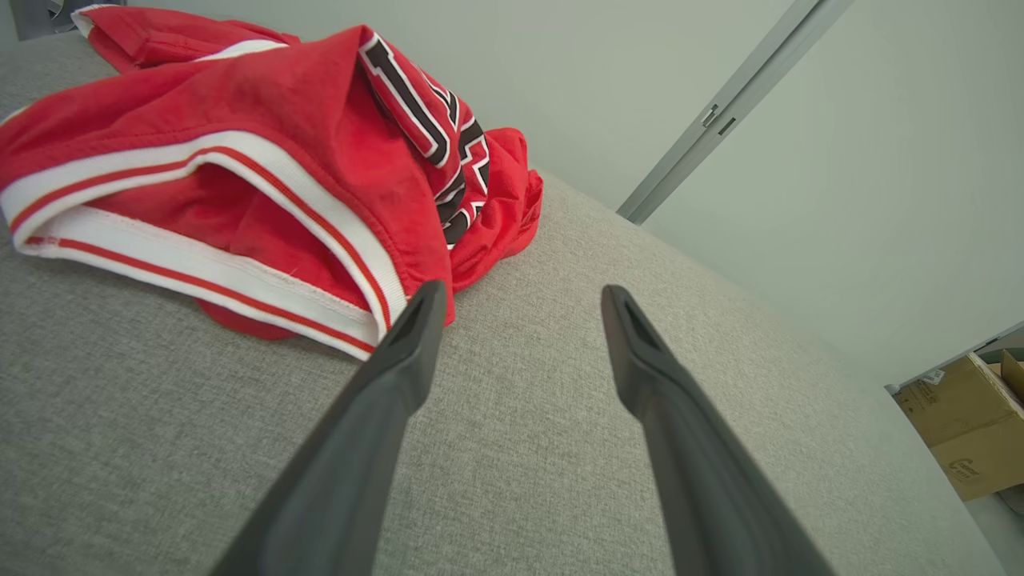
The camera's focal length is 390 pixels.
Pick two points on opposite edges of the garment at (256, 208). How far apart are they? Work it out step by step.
Real size ≈ 11.9 cm
Edges: (216, 320), (318, 41)
Size in the image = √((318 - 216)² + (320 - 41)²) = 297 px
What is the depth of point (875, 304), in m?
0.771
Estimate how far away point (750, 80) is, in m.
0.589
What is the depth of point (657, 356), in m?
0.084
